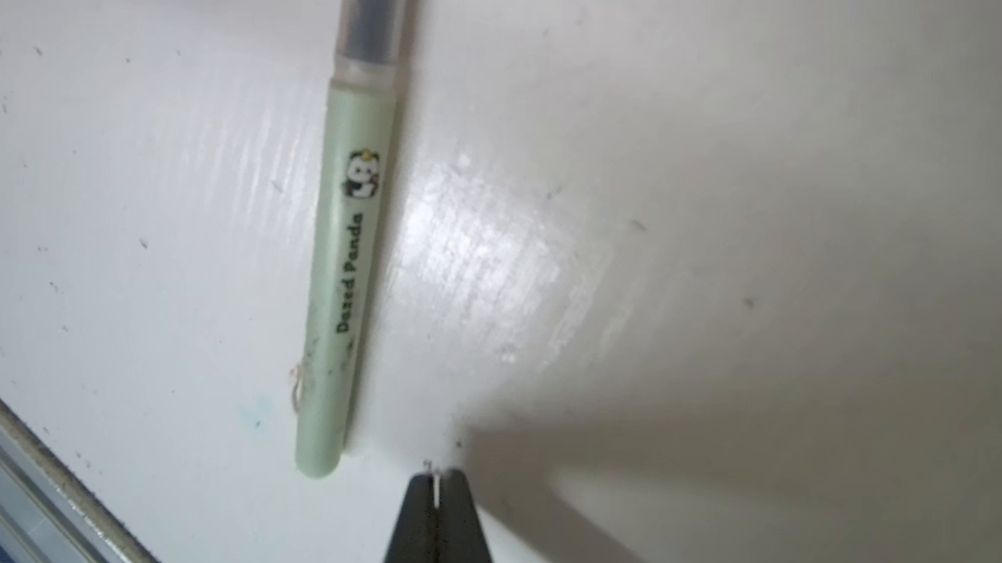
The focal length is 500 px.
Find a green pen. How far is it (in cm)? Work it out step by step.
Pixel: (356, 167)
Edges: (325, 126), (391, 132)
Size in pixels = √((391 − 325)² + (132 − 126)²) = 66 px
Physical size ≈ 1.2 cm
Distance from the camera = focal length × physical size / size in pixels = 500 × 1.2 / 66 = 9.1 cm
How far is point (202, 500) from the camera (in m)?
0.14
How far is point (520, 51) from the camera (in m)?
0.08
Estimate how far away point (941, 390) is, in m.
0.07
